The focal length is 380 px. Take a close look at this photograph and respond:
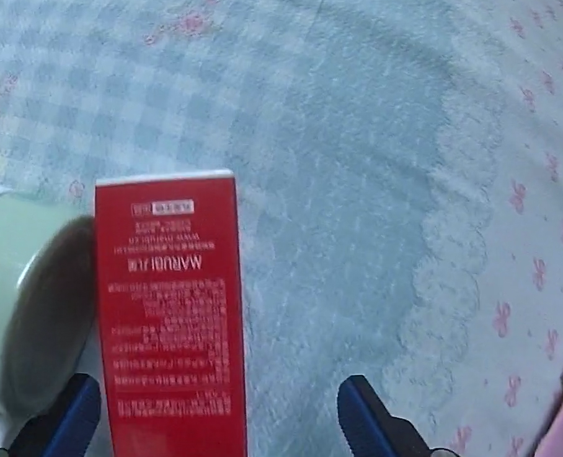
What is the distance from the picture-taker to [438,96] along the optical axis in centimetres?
16.3

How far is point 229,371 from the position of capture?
98mm

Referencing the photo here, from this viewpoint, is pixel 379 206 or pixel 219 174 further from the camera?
pixel 379 206

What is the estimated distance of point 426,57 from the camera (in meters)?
0.165

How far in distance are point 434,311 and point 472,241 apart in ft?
0.121

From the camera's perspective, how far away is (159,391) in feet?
0.307

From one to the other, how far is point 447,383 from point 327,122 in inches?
4.83

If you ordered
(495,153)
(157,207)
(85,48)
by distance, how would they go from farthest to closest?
(495,153)
(85,48)
(157,207)

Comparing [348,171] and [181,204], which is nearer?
[181,204]

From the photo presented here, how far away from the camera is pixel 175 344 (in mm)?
96

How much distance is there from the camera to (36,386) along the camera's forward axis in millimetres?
88

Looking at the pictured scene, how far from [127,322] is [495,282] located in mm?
157

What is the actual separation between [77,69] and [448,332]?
0.193m

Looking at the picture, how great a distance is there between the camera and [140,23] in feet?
0.464

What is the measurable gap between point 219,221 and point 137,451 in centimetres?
7.1

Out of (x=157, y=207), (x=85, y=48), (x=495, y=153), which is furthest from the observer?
(x=495, y=153)

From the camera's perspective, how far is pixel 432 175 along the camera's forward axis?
15.7 centimetres

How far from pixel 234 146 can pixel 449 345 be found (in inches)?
4.82

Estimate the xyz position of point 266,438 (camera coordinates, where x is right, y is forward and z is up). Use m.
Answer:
(-0.003, 0.132, -0.081)

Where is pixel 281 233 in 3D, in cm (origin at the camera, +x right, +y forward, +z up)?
(0.0, 14.2, -0.2)

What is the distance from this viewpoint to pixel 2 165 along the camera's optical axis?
12.5 cm

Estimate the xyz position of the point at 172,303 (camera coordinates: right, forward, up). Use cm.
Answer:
(-2.9, 9.8, -2.0)
